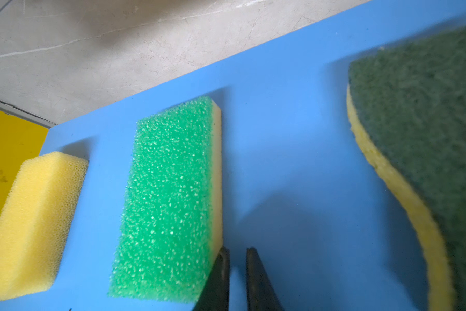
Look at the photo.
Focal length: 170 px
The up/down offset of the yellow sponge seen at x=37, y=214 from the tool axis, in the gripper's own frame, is 0.9 inches down.
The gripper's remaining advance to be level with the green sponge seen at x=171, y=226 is 0.5 inches.
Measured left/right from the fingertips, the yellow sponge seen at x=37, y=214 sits 6.7 inches left.
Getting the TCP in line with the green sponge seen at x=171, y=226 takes 1.4 inches left and 0.3 inches up.
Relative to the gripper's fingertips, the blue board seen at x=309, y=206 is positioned 1.6 inches right, 0.8 inches up and 0.5 inches forward.
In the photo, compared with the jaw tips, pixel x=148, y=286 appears lower.
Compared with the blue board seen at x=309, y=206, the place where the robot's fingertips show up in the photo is lower.
